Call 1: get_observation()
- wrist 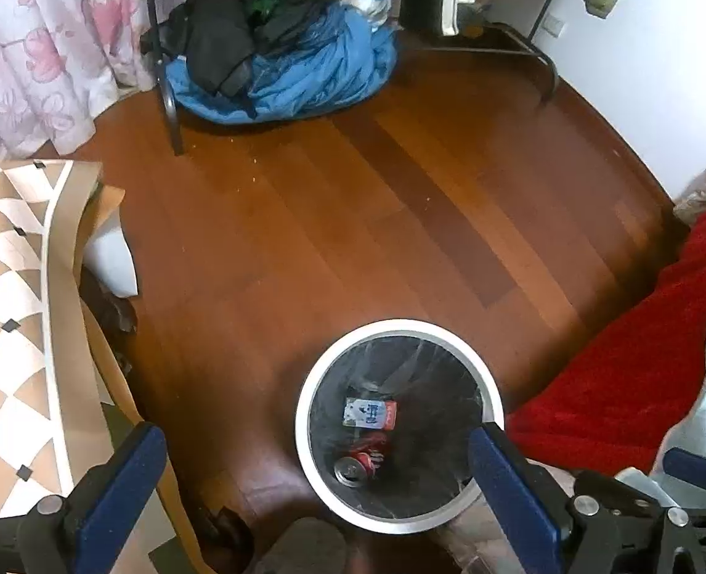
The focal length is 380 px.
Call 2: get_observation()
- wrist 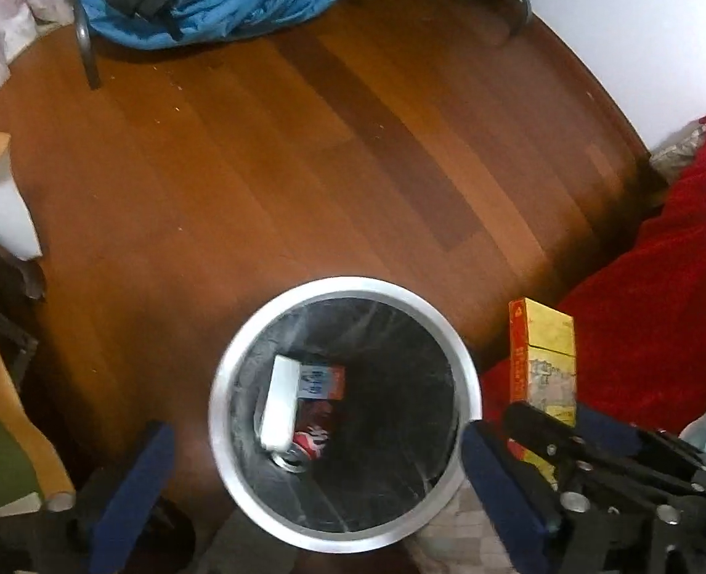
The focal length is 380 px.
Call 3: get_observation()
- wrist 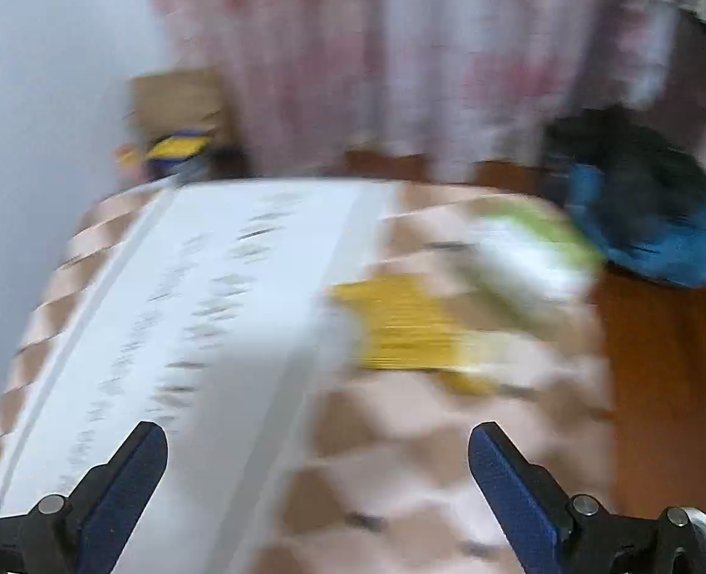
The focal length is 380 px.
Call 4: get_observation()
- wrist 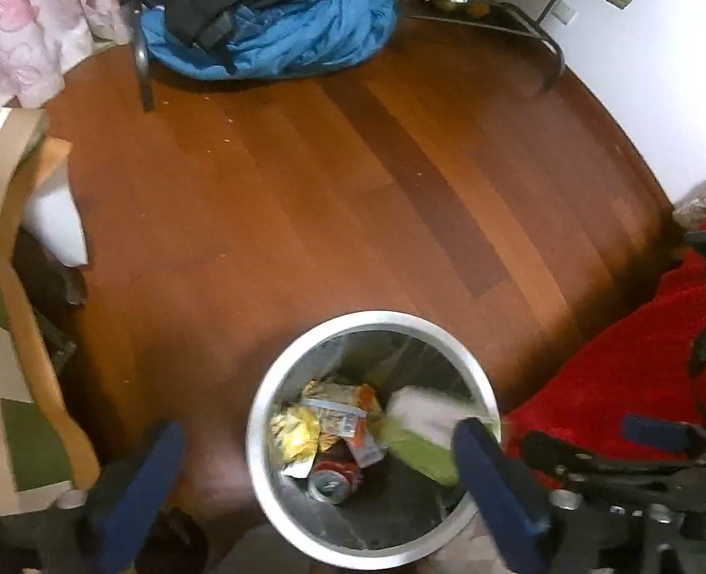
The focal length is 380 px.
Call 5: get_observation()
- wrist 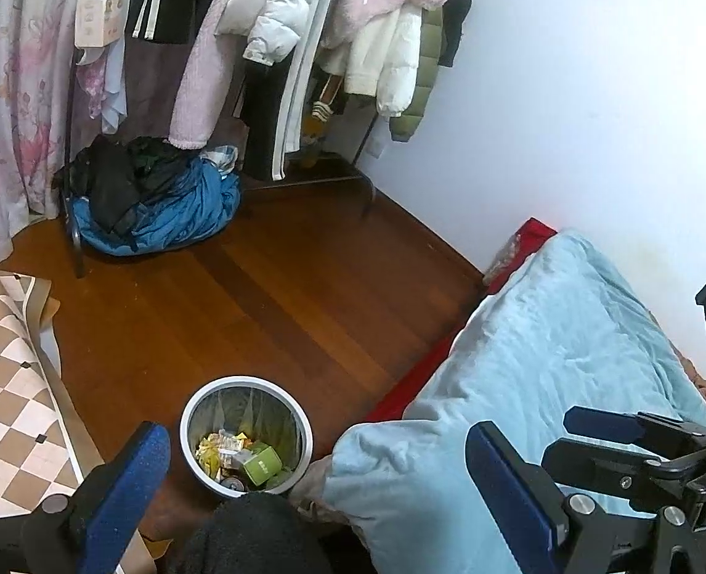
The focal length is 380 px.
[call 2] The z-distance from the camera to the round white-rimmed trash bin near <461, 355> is 35 centimeters.
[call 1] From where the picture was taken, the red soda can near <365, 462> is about 52 centimeters away.
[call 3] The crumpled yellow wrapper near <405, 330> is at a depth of 24 centimeters.
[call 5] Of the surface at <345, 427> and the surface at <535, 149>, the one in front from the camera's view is the surface at <345, 427>.
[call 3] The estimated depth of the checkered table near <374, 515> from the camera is 21 centimeters.
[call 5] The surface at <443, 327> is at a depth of 155 centimeters.
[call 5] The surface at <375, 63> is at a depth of 116 centimeters.
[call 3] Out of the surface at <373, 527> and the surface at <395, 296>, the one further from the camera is the surface at <395, 296>.
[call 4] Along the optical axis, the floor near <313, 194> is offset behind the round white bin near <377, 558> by 44 centimeters.
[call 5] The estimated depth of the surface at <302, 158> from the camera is 196 centimeters.
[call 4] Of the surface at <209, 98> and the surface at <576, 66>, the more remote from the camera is the surface at <576, 66>.
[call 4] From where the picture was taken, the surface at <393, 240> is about 73 centimeters away.
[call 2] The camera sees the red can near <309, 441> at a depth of 46 centimeters.
